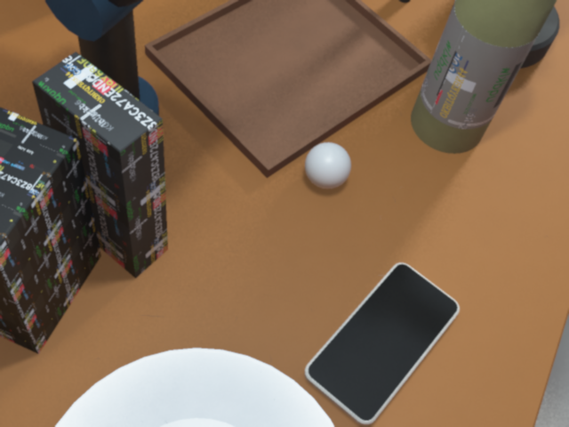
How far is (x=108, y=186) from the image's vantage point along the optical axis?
54.8 cm

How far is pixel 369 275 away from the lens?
67.6 cm

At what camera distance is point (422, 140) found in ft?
2.496

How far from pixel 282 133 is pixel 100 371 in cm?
28.6

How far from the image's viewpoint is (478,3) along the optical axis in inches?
24.01

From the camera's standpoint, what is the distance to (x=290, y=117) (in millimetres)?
755

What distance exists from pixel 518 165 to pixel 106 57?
41.1 centimetres

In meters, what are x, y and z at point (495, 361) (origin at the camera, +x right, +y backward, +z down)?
(0.179, -0.646, 0.126)

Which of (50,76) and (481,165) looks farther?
(481,165)

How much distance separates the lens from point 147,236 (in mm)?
612

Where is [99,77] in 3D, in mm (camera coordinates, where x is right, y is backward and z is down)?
(-127, -523, -93)

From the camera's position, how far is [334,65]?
0.798m

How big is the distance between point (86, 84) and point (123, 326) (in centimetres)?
20.9

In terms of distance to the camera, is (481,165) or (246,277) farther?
(481,165)

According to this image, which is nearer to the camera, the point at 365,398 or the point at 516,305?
the point at 365,398

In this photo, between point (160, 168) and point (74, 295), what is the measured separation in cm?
15.1

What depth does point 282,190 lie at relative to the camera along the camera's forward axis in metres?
0.712
